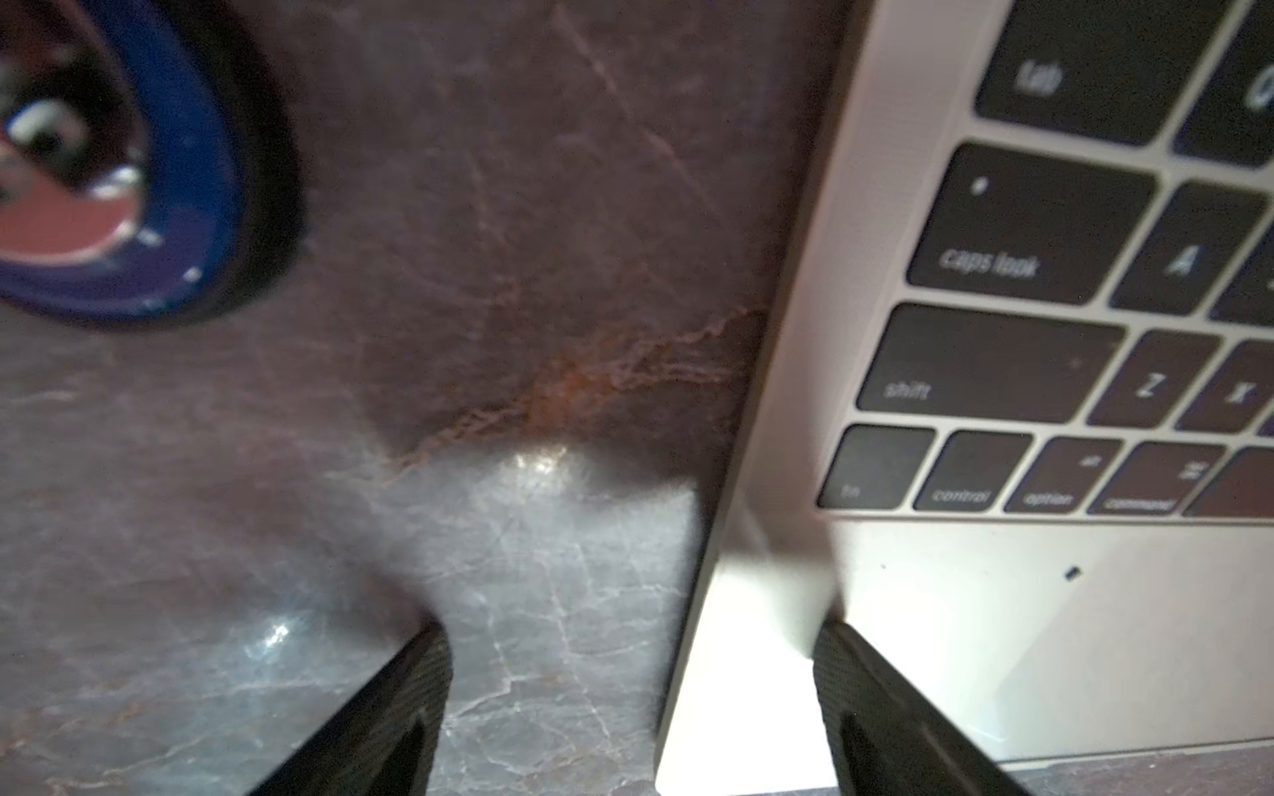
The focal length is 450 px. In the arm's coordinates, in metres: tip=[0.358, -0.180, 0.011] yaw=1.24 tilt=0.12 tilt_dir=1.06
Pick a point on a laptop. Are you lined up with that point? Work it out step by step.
Laptop: at (1002, 482)
Spot straight below the gripper: (630, 625)
Error right in the image ~ 0.067 m
Error up in the image ~ 0.039 m
Image right, in the arm's axes = (cos(yaw), sin(yaw)) = (cos(1.24), sin(1.24)) = (0.325, 0.946)
Image up, in the arm's axes = (-sin(yaw), cos(yaw)) = (-0.946, 0.325)
Move = error right * image right + error up * image up = 0.067 * (0.325, 0.946) + 0.039 * (-0.946, 0.325) = (-0.015, 0.076) m
Goal = tip + move = (0.358, -0.180) + (-0.015, 0.076) = (0.343, -0.104) m
Length of the move = sqrt((-0.015)**2 + 0.076**2) = 0.077 m
Lined up (within 0.02 m)? 0.077 >= 0.02, so no
